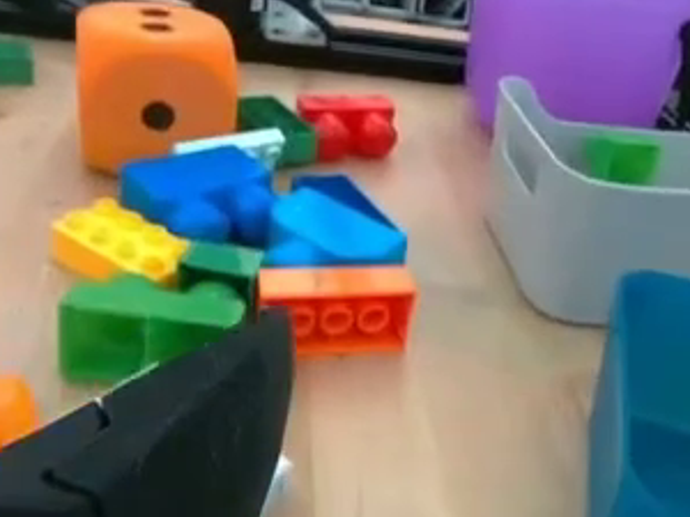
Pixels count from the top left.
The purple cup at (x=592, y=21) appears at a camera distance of 457 millimeters.
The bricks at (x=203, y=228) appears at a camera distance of 354 millimeters.
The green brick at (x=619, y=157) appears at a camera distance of 399 millimeters.
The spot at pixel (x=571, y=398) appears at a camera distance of 313 millimeters.
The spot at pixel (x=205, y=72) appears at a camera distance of 403 millimeters.
